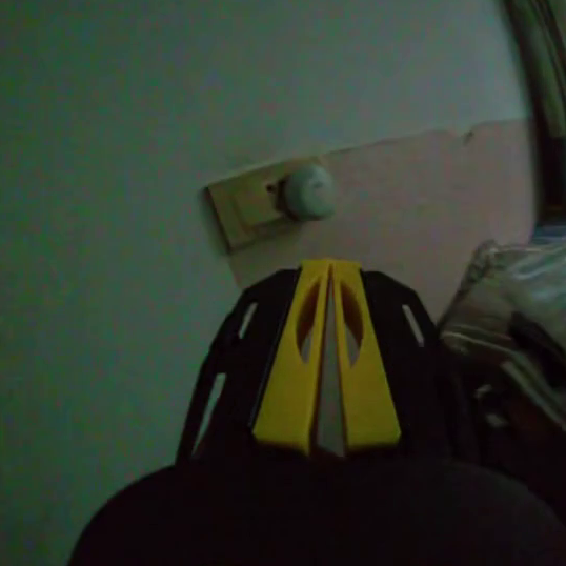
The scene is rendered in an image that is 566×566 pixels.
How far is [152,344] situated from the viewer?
0.417 m

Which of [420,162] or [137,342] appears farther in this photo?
[420,162]

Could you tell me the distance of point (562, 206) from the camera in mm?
1057

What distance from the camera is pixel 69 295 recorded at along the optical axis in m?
0.353

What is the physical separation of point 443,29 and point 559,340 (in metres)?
0.913

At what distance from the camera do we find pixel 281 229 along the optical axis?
48.2 cm

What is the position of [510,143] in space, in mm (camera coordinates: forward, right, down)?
(871, 899, -558)

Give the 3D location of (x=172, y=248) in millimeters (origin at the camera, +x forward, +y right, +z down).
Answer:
(411, -160, -47)

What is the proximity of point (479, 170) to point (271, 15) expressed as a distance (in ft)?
2.498

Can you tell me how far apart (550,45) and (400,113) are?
1302mm

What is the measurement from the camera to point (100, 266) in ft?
1.209

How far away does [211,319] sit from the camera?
0.454 meters

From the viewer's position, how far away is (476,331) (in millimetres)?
586

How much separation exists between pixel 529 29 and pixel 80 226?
193.4 cm

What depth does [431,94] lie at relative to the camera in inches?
24.05

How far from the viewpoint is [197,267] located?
0.432 metres

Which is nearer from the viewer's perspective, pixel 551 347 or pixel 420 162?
pixel 551 347

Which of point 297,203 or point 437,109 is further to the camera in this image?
point 437,109

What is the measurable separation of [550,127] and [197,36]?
1.653 meters

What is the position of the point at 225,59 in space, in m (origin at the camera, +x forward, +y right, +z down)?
(0.387, -0.104, -0.348)

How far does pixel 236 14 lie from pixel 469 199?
0.782 meters
